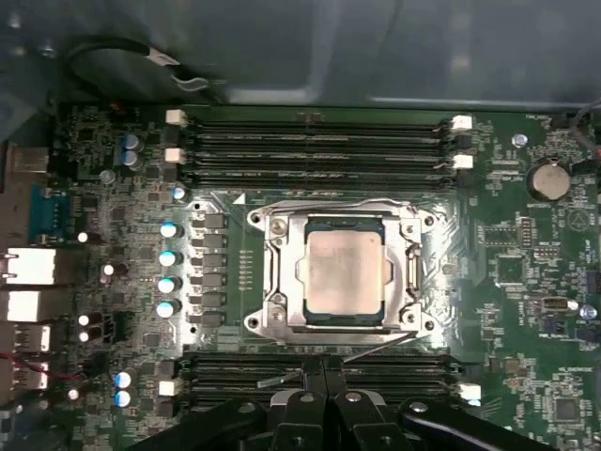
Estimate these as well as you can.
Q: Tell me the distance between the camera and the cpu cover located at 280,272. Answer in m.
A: 0.195 m
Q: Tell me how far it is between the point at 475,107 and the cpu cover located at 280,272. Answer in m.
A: 0.142 m
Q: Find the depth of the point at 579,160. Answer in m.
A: 0.207 m
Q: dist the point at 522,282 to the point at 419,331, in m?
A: 0.064 m
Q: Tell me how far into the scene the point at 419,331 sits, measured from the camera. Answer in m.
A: 0.197 m
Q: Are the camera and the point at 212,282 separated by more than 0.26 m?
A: No
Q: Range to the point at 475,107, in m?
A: 0.206 m
